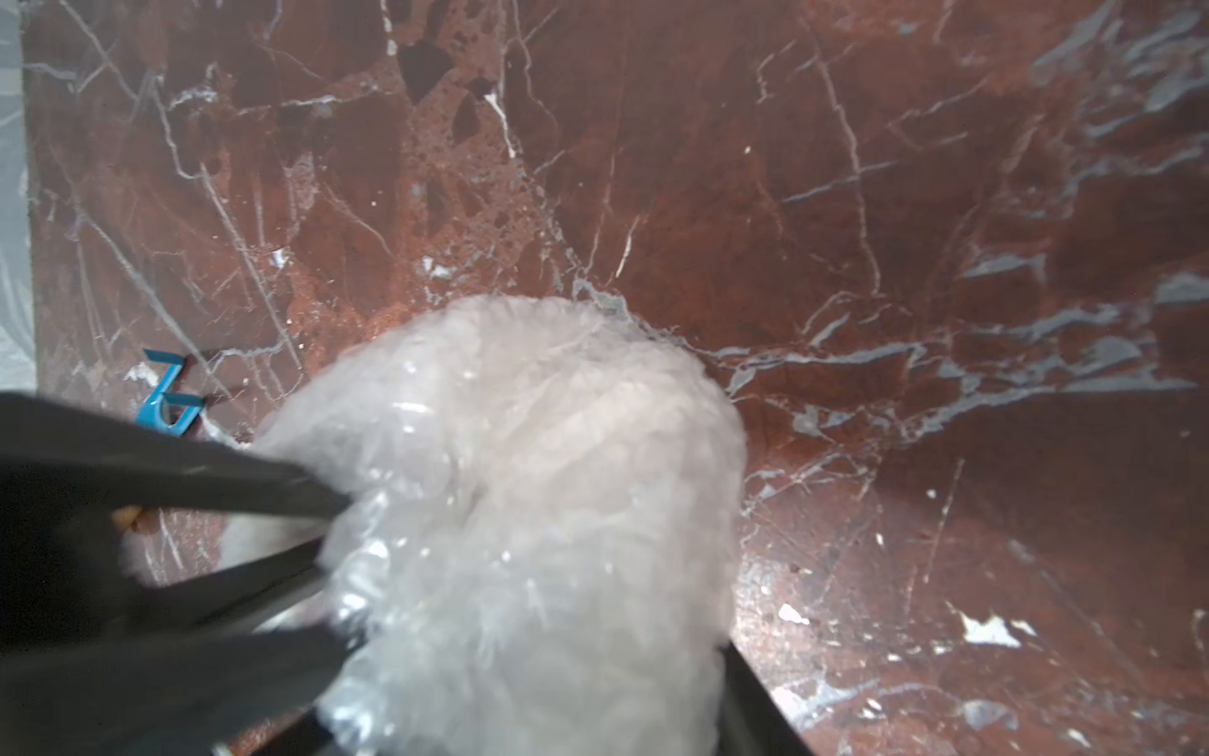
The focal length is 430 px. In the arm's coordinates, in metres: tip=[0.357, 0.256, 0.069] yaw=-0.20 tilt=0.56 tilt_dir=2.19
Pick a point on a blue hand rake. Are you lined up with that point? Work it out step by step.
Blue hand rake: pixel (167, 402)
Going straight down, the gripper lands at: (667, 514)
Offset right in the image ≈ -0.344 m
Offset up in the image ≈ 0.016 m
Image right, in the arm's axes = (cos(yaw), sin(yaw)) = (cos(-0.20), sin(-0.20)) = (0.980, -0.199)
Image up, in the arm's axes = (-sin(yaw), cos(yaw)) = (0.199, 0.980)
Move = offset right × image right + offset up × image up = -0.344 × (0.980, -0.199) + 0.016 × (0.199, 0.980) = (-0.334, 0.084) m
Target = tip + move = (0.357, 0.256) + (-0.334, 0.084) = (0.023, 0.340) m
Distance to move = √((-0.334)² + 0.084²) = 0.344 m
Lined up (within 0.02 m)? 0.344 ≥ 0.02, so no
